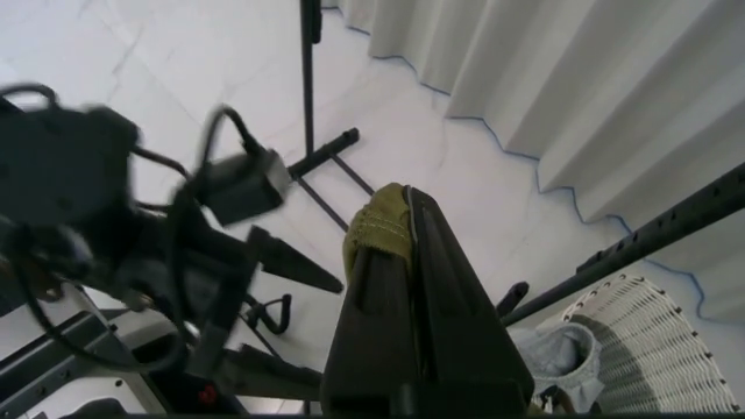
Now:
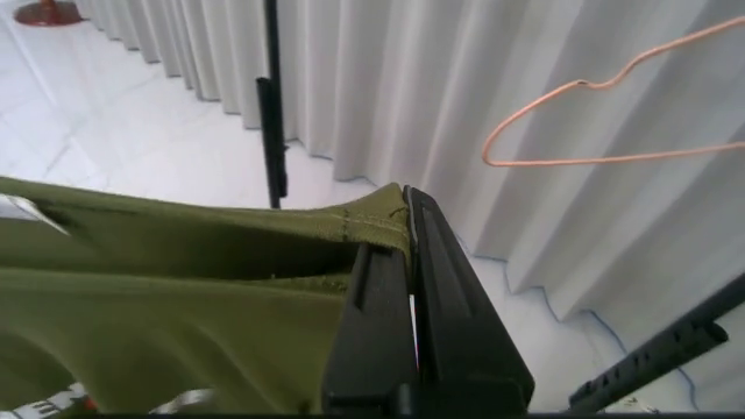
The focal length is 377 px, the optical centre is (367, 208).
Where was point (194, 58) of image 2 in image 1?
out of view
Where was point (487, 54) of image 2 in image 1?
out of view
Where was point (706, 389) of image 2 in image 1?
[715, 303]
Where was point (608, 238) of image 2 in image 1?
[656, 137]
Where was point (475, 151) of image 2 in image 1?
[528, 29]
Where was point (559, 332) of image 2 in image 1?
[579, 233]
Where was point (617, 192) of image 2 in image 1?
[682, 83]
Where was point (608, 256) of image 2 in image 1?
[651, 157]
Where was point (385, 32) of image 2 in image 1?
out of view
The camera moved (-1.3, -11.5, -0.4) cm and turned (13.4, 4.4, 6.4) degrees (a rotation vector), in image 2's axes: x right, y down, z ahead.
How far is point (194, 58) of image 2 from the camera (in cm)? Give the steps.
Same point in image 1: out of view, so can't triangulate
Depth by eye ≈ 182.4 cm
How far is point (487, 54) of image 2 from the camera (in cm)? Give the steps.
Same point in image 1: out of view, so can't triangulate
Depth by eye ≈ 101.5 cm
